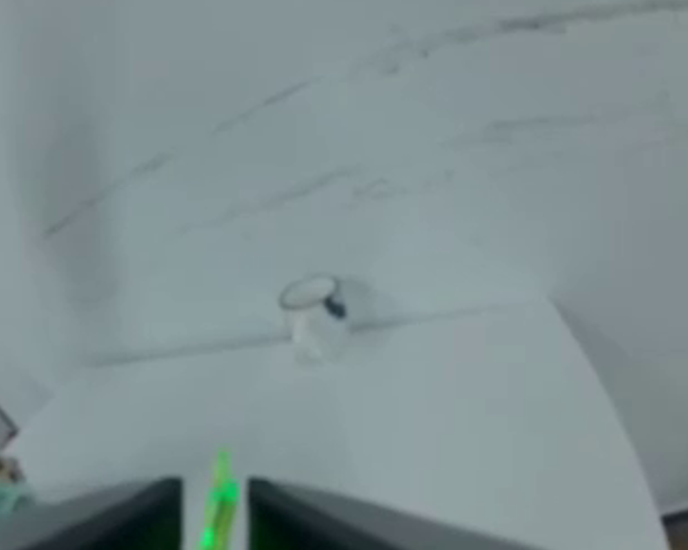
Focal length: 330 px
Does this frame include the cup? (yes/no)
Answer:
yes
Tell me if point (x=510, y=419) is beyond 30 inches from the camera. (yes/no)
Answer:
no
closer to camera: point (x=372, y=87) or point (x=145, y=205)? Reply in plain English.
Answer:
That's point (x=372, y=87).
